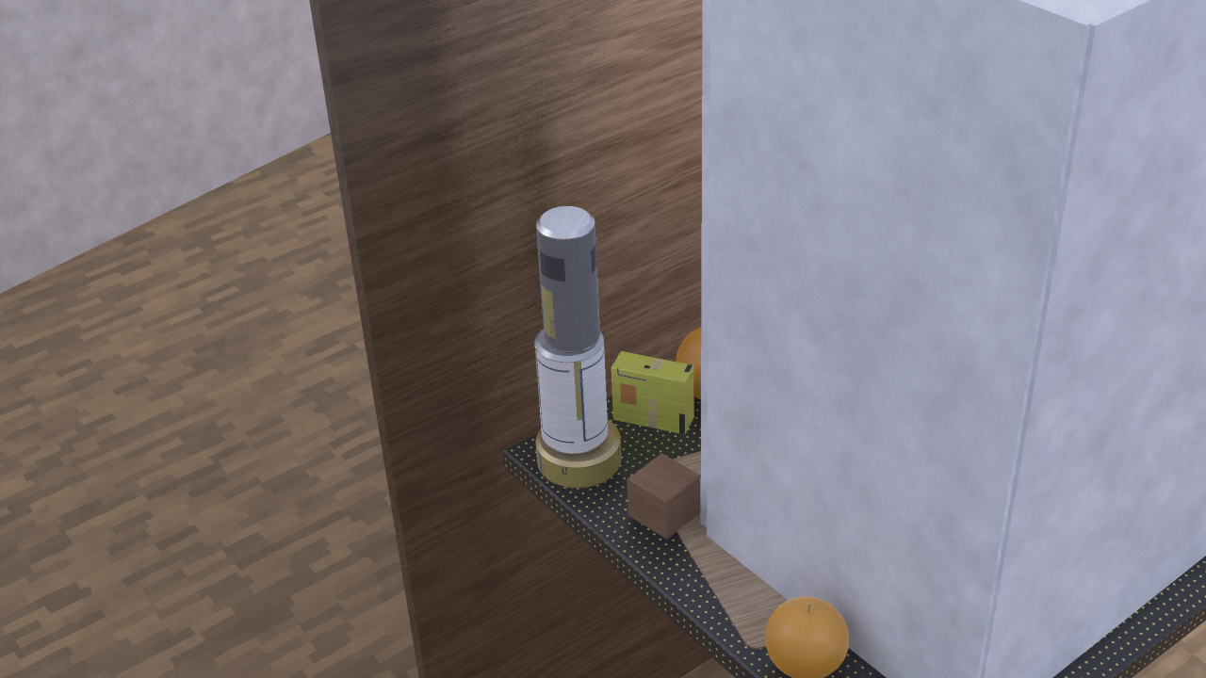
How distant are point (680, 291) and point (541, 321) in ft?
0.753

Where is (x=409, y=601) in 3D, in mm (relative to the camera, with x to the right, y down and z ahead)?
(-252, 342, 1975)

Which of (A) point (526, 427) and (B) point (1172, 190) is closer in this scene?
(B) point (1172, 190)

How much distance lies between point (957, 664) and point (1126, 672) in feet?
0.652

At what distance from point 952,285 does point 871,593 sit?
33.6 centimetres

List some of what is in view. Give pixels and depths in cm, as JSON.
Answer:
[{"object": "box", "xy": [652, 392], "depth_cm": 154.5}]

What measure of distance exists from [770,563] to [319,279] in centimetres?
222.5

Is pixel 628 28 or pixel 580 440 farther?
pixel 628 28

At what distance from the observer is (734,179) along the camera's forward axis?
1.181 metres

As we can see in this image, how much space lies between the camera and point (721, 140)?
117.4 centimetres

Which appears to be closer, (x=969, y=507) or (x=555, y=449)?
(x=969, y=507)

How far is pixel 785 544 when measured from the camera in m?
1.337

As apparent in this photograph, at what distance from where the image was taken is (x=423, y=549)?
1.928 m

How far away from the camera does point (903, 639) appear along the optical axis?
1252 mm

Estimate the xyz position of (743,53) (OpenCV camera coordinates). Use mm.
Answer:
(103, -210, 1110)

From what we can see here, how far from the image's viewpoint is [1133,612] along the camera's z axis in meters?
1.343

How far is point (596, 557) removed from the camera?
2164mm

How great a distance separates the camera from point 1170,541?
1.321 meters
